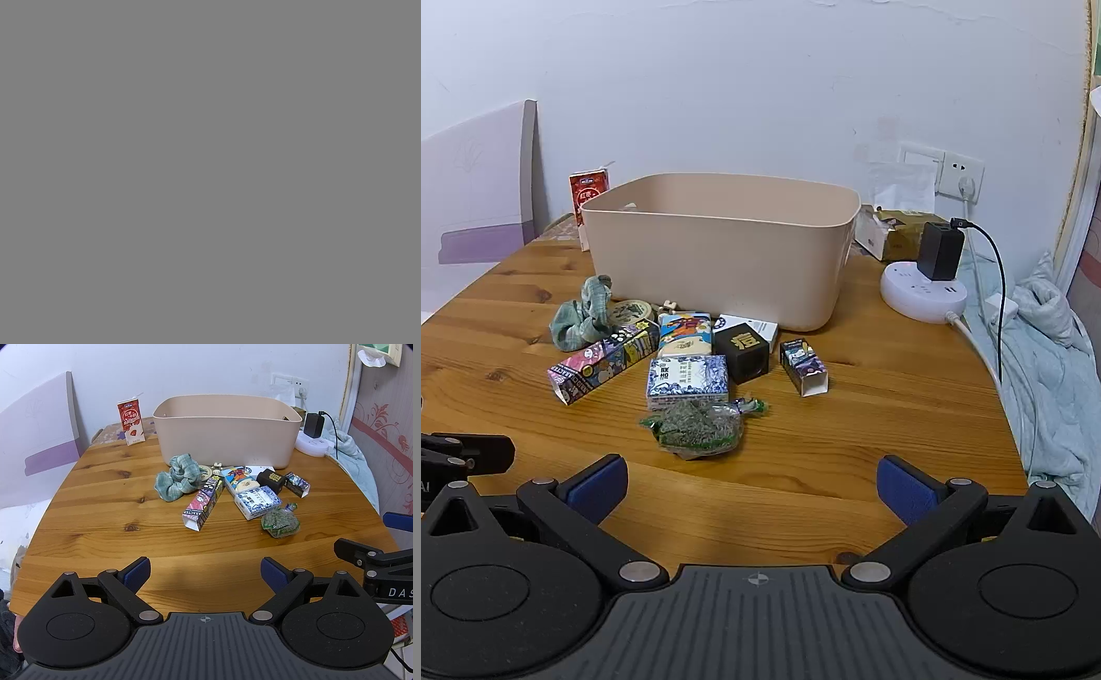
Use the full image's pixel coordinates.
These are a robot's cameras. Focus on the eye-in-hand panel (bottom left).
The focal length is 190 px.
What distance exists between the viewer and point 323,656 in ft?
0.117

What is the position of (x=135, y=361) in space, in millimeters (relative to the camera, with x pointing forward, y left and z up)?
(496, 257, 551)

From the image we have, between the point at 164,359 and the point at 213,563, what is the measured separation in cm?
68.9

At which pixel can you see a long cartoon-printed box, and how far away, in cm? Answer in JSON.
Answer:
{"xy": [204, 504], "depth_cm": 29.0}

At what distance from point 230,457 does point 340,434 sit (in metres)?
0.614

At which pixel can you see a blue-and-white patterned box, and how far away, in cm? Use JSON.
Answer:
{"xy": [258, 501], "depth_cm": 29.4}

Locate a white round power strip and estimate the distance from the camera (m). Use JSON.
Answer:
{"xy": [311, 443], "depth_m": 0.432}

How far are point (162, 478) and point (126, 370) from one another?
545mm

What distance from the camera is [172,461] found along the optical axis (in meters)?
0.323

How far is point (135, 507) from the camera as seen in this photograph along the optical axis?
0.322 m

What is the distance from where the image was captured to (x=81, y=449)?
640 millimetres

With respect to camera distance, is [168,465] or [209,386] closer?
[168,465]

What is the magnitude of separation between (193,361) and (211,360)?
6.3cm

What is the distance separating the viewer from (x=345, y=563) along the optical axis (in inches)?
9.00

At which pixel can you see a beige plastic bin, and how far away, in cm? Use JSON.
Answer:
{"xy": [227, 435], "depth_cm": 32.2}

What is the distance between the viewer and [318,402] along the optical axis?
655 millimetres

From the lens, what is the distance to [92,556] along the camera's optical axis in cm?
25.2

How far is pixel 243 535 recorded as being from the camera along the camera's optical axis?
0.278m

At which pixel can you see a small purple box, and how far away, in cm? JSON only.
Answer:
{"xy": [296, 484], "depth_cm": 32.3}

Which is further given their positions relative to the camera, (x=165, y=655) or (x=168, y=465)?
(x=168, y=465)

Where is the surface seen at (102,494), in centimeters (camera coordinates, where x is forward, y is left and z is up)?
(35.2, 21.4, 4.0)

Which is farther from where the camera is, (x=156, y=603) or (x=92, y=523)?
(x=92, y=523)

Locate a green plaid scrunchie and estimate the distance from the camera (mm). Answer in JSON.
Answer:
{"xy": [178, 477], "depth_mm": 331}
